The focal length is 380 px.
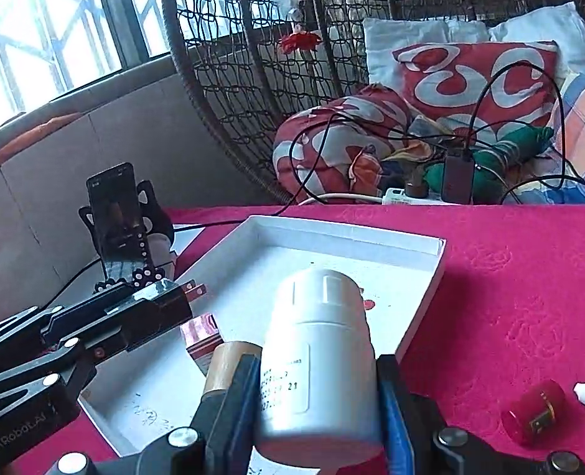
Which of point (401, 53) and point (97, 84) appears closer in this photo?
point (97, 84)

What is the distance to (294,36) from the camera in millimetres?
660

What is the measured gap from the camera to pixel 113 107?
63.8 centimetres

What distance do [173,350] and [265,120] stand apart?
0.490 m

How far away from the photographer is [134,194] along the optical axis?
468 mm

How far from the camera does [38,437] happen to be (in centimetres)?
10.8

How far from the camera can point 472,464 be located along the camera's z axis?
6.2 cm

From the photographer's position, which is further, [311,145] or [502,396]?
[311,145]

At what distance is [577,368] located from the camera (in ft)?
0.712

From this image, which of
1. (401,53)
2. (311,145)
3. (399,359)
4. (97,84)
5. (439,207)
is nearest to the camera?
(399,359)

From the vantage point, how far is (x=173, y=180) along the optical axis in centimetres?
78.0

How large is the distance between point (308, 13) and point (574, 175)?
0.695 meters

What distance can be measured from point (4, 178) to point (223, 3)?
0.517 m

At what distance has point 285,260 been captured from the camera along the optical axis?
0.450 meters

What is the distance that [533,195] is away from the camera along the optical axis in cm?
46.5

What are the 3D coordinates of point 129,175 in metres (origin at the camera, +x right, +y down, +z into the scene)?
(-0.214, -0.083, 0.469)

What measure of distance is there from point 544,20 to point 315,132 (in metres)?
0.653

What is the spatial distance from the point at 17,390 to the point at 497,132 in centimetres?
82.2

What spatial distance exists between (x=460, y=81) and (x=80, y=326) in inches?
32.04

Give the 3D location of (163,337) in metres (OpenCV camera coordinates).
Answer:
(-0.139, 0.106, 0.386)

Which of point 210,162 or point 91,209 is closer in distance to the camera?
point 91,209

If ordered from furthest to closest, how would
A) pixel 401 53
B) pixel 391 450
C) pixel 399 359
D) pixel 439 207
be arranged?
1. pixel 401 53
2. pixel 439 207
3. pixel 399 359
4. pixel 391 450

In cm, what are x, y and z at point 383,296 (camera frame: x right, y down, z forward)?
(8.6, 5.6, 35.3)
